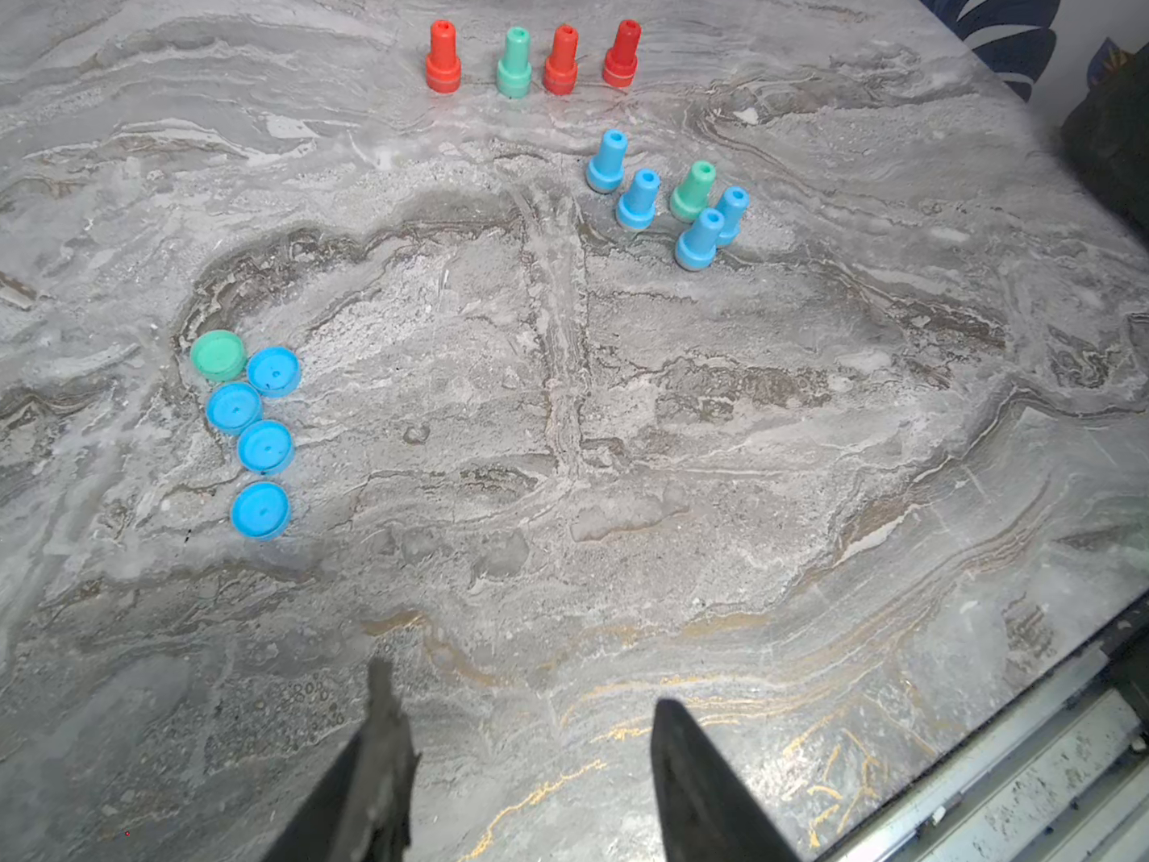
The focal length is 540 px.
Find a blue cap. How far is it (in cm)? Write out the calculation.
Pixel: (260, 511)
Opposite edges: (231, 510), (290, 510)
Size in pixels = 290 - 231 = 59 px
Physical size: about 2.8 cm
Depth = focal length * physical size / size in pixels = 540 * 2.8 / 59 = 25.6 cm
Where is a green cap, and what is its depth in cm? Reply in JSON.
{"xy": [690, 199], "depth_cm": 37.1}
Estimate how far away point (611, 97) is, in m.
0.431
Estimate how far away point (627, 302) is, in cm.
35.1
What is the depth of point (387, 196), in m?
0.360
